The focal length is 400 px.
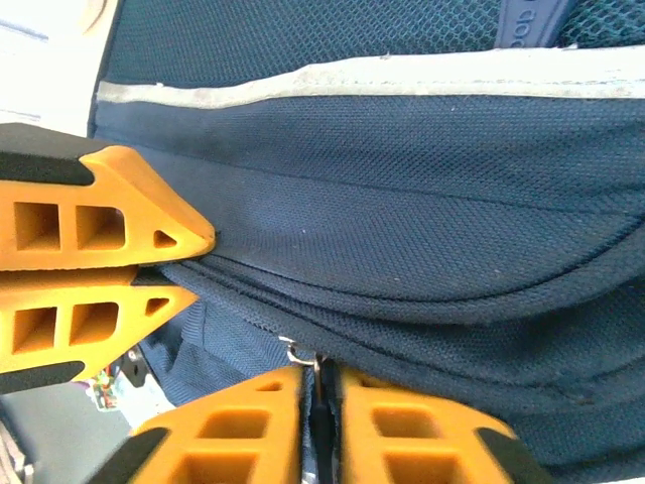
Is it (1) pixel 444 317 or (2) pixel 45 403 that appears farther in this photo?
(2) pixel 45 403

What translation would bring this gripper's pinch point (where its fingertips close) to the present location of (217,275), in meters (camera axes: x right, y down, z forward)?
(-0.031, -0.026, 0.015)

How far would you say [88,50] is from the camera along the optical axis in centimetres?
41.2

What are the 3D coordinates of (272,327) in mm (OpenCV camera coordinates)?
(-12, 20, 93)

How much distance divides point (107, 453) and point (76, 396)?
3.51 inches

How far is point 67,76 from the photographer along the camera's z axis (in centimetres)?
45.3

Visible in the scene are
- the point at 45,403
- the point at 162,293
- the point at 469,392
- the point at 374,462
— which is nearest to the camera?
the point at 374,462

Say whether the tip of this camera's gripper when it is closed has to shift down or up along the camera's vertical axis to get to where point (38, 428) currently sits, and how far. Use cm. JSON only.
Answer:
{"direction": "down", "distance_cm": 22.6}

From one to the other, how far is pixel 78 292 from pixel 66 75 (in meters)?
0.479

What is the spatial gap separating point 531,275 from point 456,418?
0.035m

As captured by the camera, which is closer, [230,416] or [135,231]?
[230,416]

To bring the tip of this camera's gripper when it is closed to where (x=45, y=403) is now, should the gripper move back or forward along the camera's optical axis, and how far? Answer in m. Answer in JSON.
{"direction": "forward", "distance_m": 0.431}

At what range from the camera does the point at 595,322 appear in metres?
0.080

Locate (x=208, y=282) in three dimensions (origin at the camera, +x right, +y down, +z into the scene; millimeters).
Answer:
(-31, 11, 105)

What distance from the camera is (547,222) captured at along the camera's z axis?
8.7 cm

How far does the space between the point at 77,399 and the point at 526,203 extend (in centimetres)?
53.3

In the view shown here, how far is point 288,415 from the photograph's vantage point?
2.66 inches

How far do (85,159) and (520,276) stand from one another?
0.100 metres

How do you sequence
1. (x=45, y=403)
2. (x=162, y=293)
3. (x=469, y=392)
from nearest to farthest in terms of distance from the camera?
(x=469, y=392) → (x=162, y=293) → (x=45, y=403)

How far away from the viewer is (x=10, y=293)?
0.289 ft

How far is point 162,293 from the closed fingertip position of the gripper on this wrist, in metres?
0.053

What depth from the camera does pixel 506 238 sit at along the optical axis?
0.291 ft

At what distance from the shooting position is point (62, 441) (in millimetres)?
489

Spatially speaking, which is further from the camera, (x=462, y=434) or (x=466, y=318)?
(x=466, y=318)

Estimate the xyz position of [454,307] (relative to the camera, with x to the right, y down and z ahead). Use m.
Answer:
(0.028, 0.014, 0.085)

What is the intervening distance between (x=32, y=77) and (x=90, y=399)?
1.412ft

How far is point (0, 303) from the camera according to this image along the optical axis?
0.288ft
